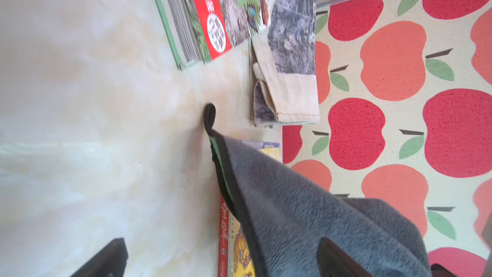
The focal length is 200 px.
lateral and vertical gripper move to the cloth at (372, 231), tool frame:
11.8 centimeters right, 4.5 centimeters down
